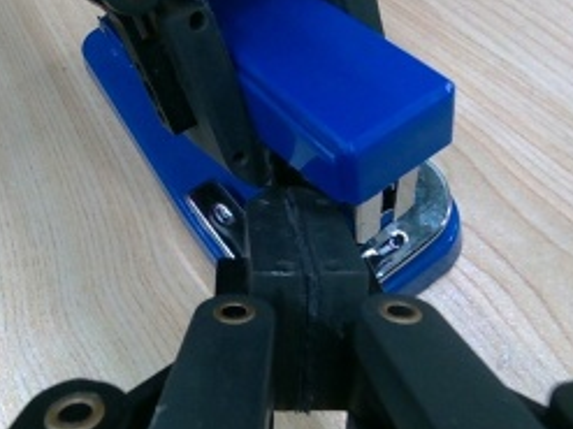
Pixel (372,144): more than 6 in from the lens or not?
no

I'm trying to figure out how much farther back pixel (434,42) is than pixel (110,307). Any idea? Use inches.
1.6 in

What depth would a depth sensor at the camera report for pixel (54,96)? Use inches.
6.7 in

